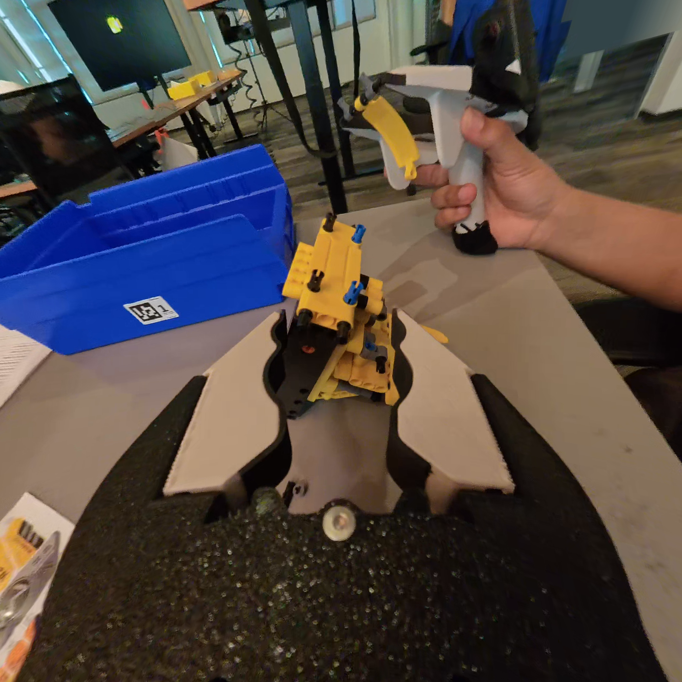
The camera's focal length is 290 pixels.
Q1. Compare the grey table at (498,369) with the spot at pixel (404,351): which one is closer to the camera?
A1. spot at pixel (404,351)

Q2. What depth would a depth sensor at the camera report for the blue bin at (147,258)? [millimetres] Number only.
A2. 243

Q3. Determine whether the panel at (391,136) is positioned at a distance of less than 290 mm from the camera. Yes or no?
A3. yes

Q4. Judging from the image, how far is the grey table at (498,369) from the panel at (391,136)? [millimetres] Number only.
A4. 198

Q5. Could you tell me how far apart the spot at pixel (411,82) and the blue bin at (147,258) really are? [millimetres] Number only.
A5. 239

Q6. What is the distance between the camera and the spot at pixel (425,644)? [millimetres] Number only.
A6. 39

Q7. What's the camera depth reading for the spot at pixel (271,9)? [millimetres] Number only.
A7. 1622

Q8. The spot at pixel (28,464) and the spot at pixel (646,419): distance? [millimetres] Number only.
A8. 443

